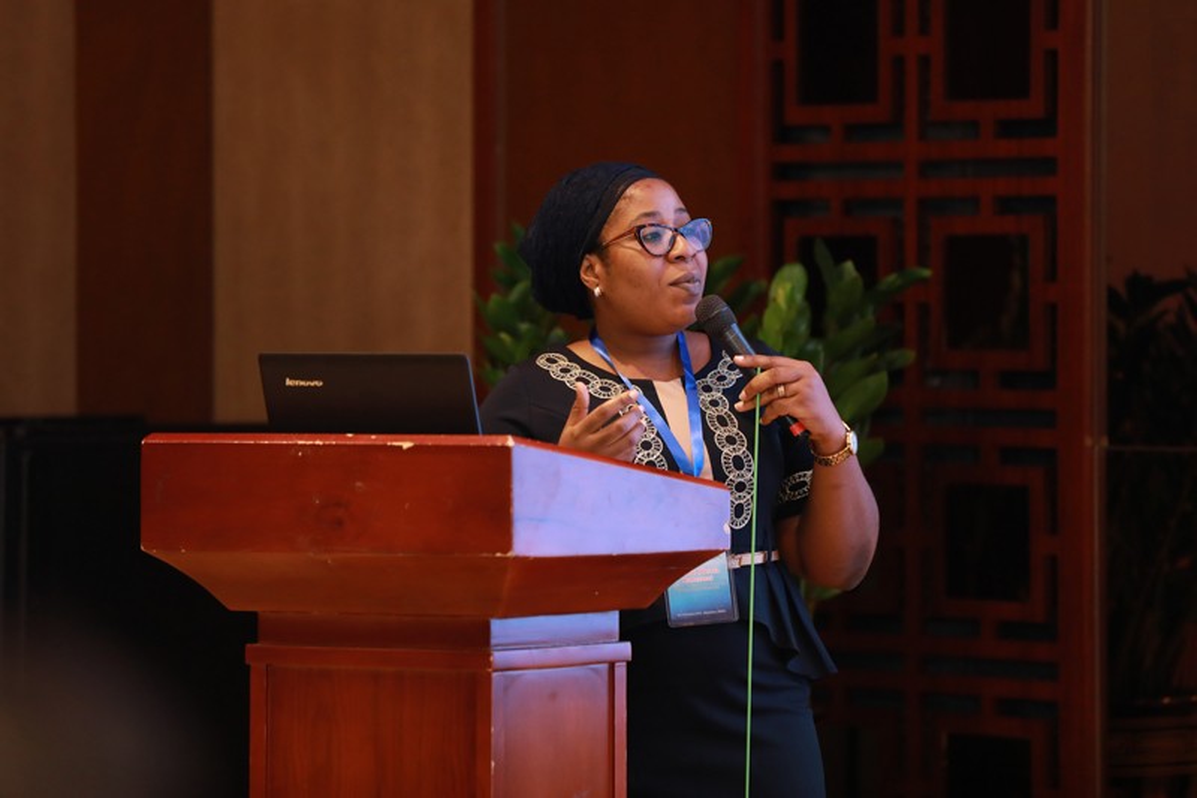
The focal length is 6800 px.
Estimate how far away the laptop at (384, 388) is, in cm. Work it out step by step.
Endpoints: (262, 393), (475, 393)
Physical size ≈ 25.5 cm
Apparent size = 475 - 262 = 213 px
Distance from the camera = focal length · physical size / apparent size = 6800 · 25.5 / 213 = 814.1 cm
